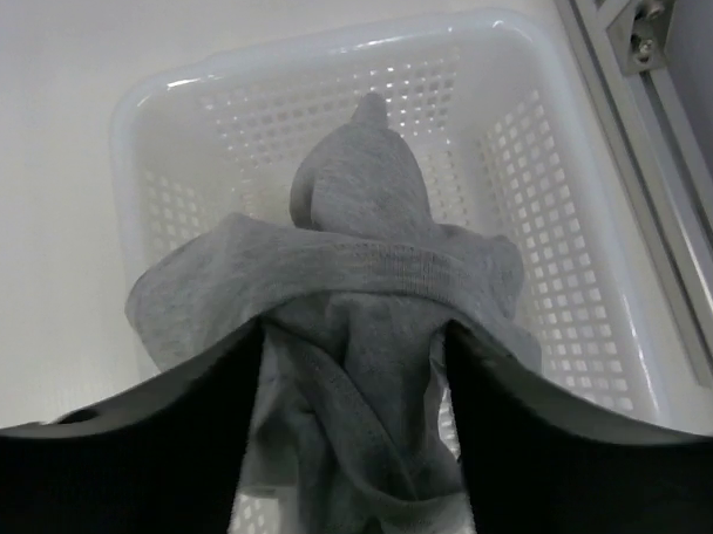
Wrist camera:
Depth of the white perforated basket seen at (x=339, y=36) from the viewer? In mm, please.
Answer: 268 millimetres
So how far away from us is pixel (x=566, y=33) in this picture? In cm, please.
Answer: 38.5 centimetres
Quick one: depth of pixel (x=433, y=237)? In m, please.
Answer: 0.157 metres
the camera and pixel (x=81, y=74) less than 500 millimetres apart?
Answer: yes
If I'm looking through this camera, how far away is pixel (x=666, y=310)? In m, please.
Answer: 0.347 metres
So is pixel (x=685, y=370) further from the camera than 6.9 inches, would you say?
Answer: yes
